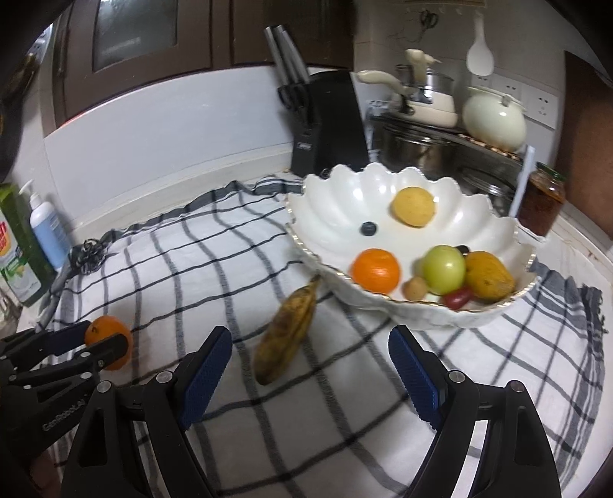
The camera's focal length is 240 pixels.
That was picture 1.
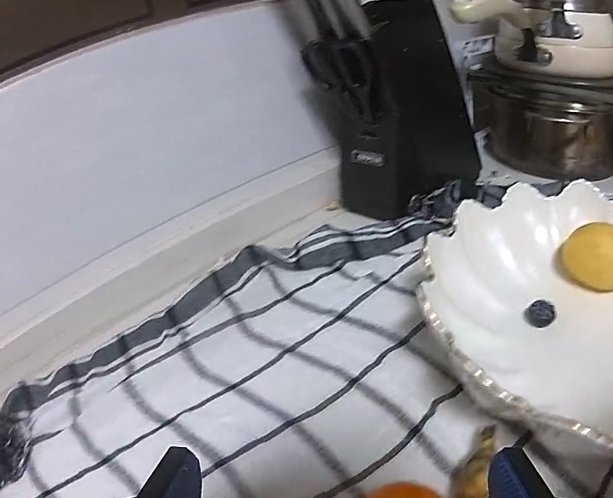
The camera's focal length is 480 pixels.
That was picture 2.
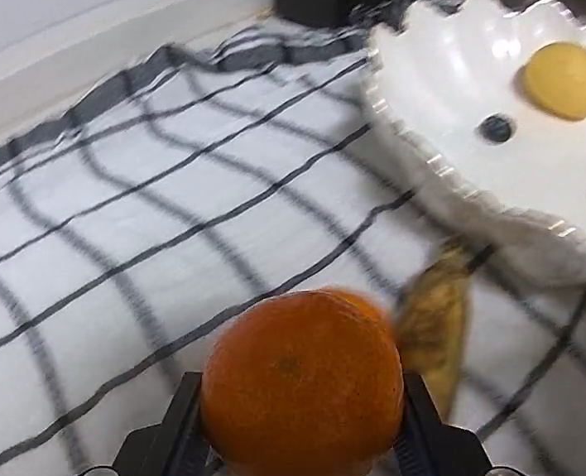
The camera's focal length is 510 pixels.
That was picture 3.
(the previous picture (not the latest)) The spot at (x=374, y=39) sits 0.398 metres from the camera.
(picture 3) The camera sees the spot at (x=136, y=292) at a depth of 0.245 metres.
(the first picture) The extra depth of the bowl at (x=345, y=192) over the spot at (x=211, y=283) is 0.076 metres.
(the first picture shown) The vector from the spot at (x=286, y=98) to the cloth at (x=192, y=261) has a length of 0.336 metres.
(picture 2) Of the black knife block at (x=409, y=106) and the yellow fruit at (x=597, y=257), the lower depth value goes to the yellow fruit.
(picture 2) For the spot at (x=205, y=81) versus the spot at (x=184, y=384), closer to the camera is the spot at (x=184, y=384).
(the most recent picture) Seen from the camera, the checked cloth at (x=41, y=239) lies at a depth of 0.276 metres.
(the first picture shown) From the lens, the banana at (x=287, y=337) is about 0.168 metres away.
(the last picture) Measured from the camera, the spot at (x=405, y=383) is 0.109 metres away.
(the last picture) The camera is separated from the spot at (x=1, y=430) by 0.191 metres.
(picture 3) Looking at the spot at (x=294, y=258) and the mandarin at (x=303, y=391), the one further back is the spot at (x=294, y=258).
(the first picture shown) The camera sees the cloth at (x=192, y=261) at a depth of 0.271 metres.
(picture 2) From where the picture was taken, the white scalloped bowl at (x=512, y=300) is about 0.344 metres away.
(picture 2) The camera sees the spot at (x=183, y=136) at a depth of 0.449 metres.
